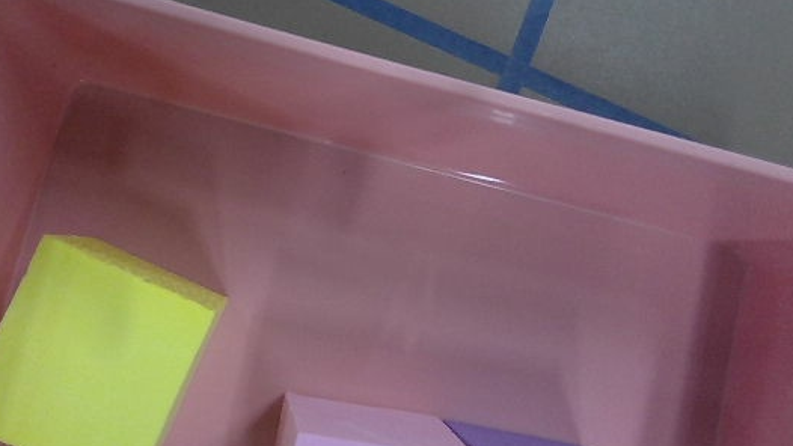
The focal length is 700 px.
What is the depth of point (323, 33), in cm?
30.5
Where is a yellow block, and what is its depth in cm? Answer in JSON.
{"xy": [77, 384], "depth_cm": 22.3}
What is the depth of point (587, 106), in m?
0.31
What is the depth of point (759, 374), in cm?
29.2
